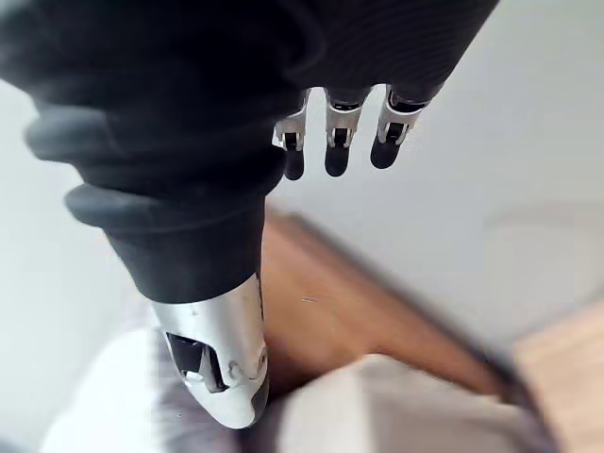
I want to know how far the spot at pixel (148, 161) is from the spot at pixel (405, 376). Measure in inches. 20.3 inches
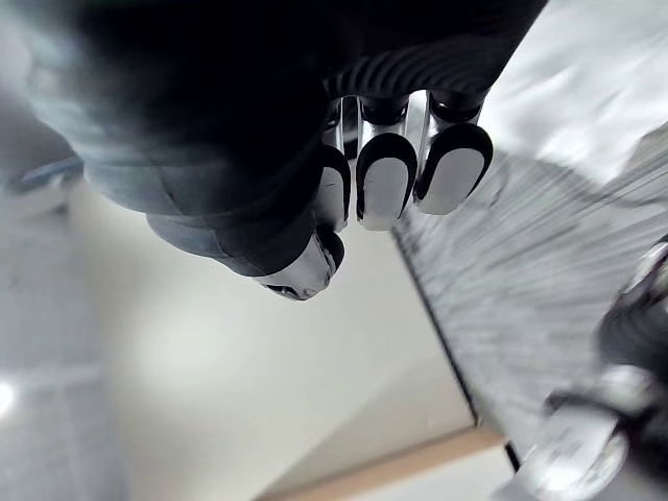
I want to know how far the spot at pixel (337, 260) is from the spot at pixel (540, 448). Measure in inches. 10.1 inches
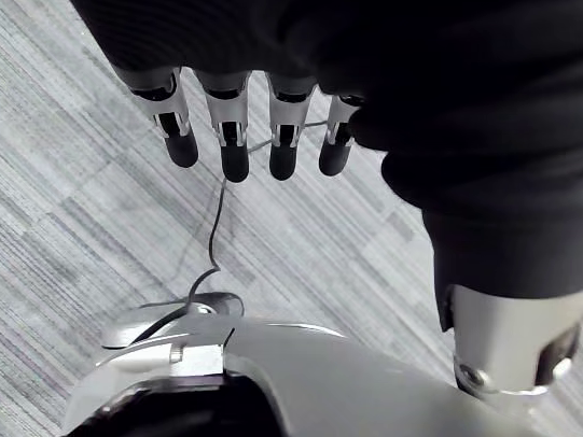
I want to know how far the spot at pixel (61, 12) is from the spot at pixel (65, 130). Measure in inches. 8.7 inches
